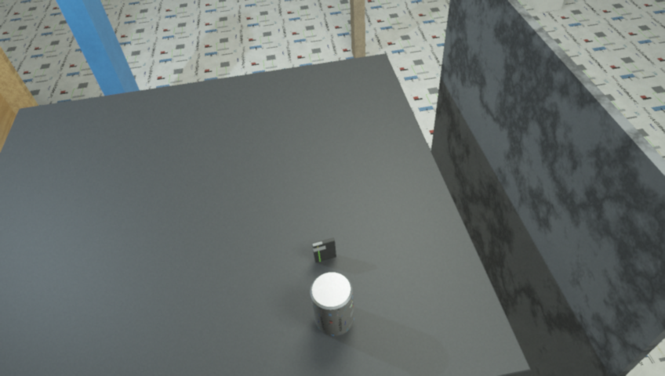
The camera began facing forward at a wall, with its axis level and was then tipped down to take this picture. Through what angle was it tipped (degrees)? 48°
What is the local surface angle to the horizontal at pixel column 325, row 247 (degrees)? 89°
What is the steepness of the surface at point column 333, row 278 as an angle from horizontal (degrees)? 0°
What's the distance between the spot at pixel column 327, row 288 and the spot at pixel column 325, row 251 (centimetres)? 15.4 cm
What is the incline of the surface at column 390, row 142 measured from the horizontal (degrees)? 0°
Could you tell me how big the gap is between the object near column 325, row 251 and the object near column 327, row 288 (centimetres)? 9.6 cm
